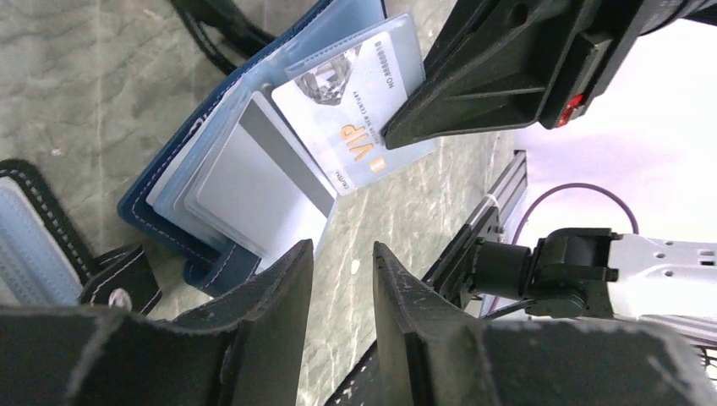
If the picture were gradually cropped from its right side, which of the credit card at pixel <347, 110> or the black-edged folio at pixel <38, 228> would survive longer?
the black-edged folio
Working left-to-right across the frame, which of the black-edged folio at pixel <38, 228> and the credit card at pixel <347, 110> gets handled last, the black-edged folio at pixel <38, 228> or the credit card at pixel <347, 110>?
the credit card
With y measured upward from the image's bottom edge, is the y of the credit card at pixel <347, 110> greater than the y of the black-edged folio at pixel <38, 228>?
yes
